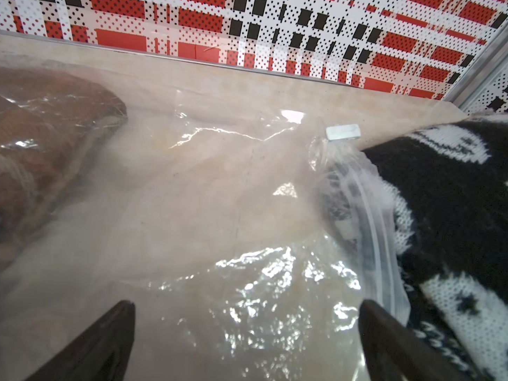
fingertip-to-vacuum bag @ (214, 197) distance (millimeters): 108
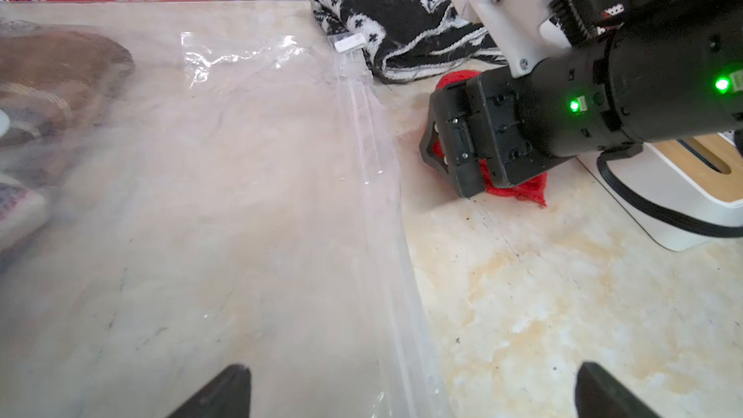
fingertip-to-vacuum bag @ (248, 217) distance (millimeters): 188
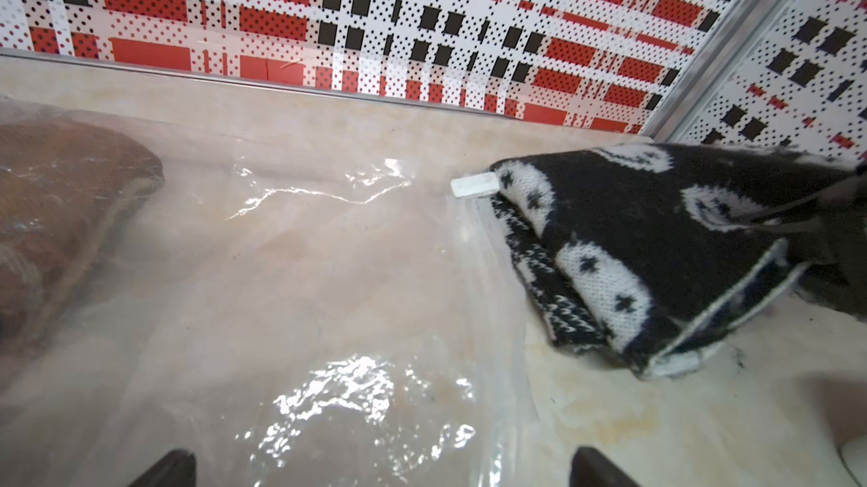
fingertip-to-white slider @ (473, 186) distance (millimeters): 244
